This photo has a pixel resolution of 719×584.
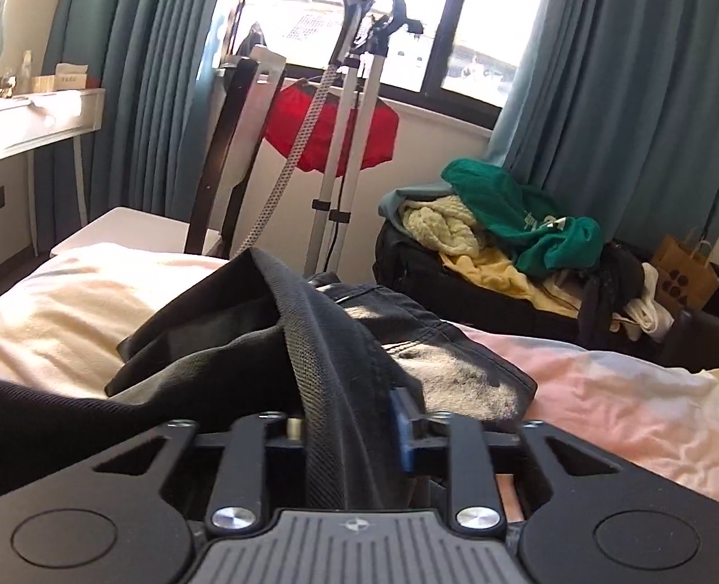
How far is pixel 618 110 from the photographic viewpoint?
4.361ft

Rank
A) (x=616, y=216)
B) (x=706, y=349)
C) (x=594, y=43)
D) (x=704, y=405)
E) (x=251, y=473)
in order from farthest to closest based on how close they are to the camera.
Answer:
(x=616, y=216) → (x=594, y=43) → (x=706, y=349) → (x=704, y=405) → (x=251, y=473)

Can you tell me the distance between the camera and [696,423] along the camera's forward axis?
46.3 centimetres

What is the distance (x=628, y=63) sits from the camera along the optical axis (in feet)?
4.104

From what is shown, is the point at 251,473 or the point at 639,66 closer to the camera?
the point at 251,473

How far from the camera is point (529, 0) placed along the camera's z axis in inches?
53.62

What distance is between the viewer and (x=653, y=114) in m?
1.315

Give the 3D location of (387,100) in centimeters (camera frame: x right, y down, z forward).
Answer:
(11.3, -77.1, 156.3)

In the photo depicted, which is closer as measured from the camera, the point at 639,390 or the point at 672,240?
the point at 639,390

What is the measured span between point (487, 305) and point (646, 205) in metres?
1.065

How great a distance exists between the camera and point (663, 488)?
0.191 ft

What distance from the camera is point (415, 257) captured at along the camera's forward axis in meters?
1.285

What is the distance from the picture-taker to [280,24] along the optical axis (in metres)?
1.527

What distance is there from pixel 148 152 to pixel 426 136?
110.4 centimetres

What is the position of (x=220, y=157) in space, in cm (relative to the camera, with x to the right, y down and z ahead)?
(-27.9, -27.0, 77.9)

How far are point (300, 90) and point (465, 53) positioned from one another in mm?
796

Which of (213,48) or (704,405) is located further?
(213,48)

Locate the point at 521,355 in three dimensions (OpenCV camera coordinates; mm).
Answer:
(222, 87, 541)

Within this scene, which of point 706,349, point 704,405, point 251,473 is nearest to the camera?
point 251,473

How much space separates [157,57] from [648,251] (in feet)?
7.333

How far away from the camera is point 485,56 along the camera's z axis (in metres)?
1.498

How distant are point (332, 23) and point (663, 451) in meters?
1.817

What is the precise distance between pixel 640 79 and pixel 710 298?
3.224ft
